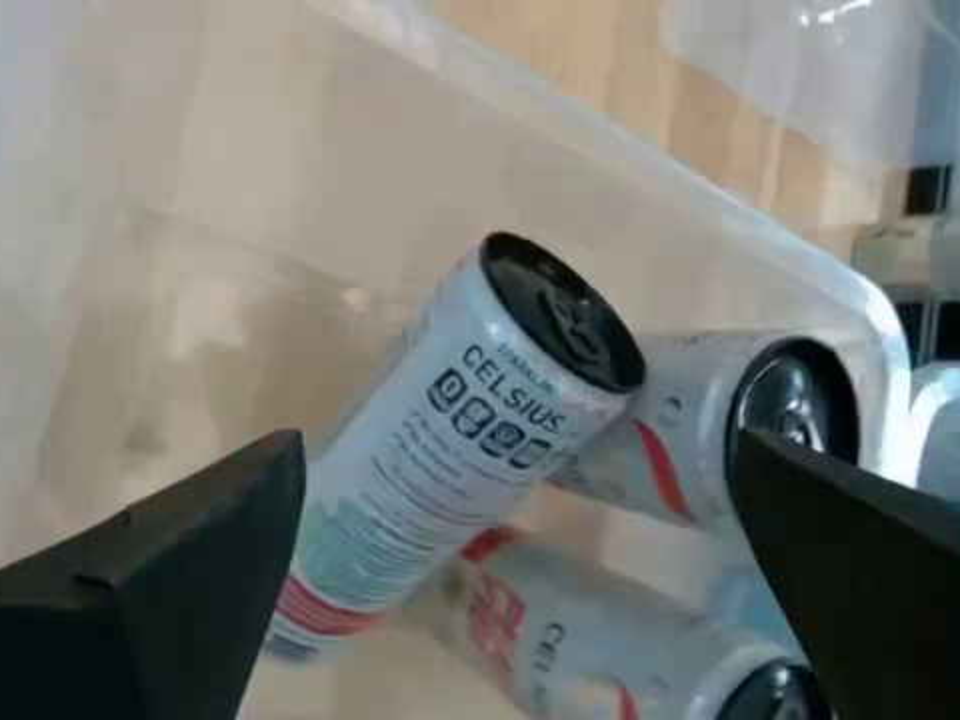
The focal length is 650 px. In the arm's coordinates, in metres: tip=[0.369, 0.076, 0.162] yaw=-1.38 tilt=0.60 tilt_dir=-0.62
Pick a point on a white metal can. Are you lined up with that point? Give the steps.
White metal can: at (427, 471)
Going straight down, the gripper lands at: (381, 433)
Gap right in the picture ≈ 0.009 m
Gap up in the picture ≈ -0.009 m
Picture right, in the arm's axes = (cos(yaw), sin(yaw)) = (cos(-1.38), sin(-1.38)) = (0.190, -0.982)
Picture up, in the arm's axes = (-sin(yaw), cos(yaw)) = (0.982, 0.190)
Move = gap right * picture right + gap up * picture up = 0.009 * (0.190, -0.982) + (-0.009) * (0.982, 0.190) = (-0.007, -0.011) m
Target = tip + move = (0.369, 0.076) + (-0.007, -0.011) = (0.362, 0.065) m
Length of the move = sqrt((-0.007)^2 + (-0.011)^2) = 0.013 m
Lined up (within 0.02 m)? 0.013 < 0.02, so yes
